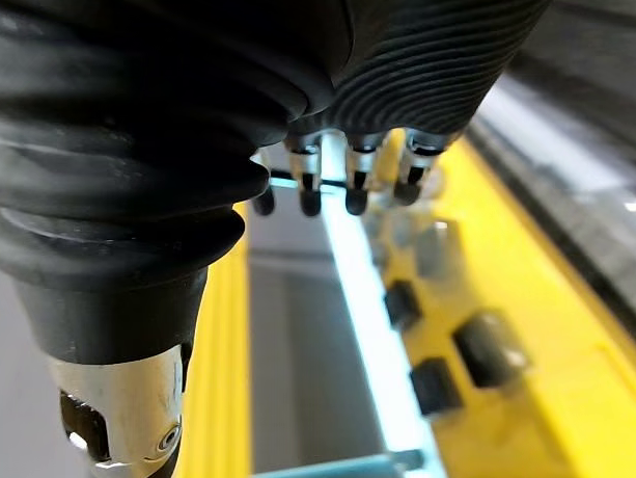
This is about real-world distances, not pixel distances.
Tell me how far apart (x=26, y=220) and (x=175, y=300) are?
0.028 meters

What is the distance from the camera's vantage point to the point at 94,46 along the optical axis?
0.037 m

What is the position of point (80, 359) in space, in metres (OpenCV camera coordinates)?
(-0.047, 0.024, 0.060)

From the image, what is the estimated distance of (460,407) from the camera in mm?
583

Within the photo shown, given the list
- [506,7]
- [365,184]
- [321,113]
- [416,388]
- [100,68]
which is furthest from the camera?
[416,388]

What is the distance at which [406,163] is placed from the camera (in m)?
0.137

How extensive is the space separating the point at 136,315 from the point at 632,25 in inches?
8.88

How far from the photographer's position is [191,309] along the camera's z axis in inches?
2.78

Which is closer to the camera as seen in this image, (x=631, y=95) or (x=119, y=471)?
(x=119, y=471)

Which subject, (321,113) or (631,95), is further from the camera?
(631,95)

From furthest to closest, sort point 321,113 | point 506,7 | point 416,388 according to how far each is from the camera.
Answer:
point 416,388 > point 321,113 > point 506,7

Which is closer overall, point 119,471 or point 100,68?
point 100,68

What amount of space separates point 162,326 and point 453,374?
662mm

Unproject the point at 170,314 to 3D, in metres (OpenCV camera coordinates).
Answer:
(-0.031, 0.016, 0.065)

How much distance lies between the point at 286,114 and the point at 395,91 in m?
0.031

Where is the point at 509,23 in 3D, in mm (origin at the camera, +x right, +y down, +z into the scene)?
(37, -42, 62)

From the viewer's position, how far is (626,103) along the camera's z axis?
15.7 centimetres

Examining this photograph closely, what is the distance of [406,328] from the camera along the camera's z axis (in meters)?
0.746

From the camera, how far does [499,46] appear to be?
6.7 centimetres

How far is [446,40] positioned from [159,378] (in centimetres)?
9.5

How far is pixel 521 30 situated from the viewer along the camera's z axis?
0.065 m

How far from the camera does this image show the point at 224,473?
238 mm
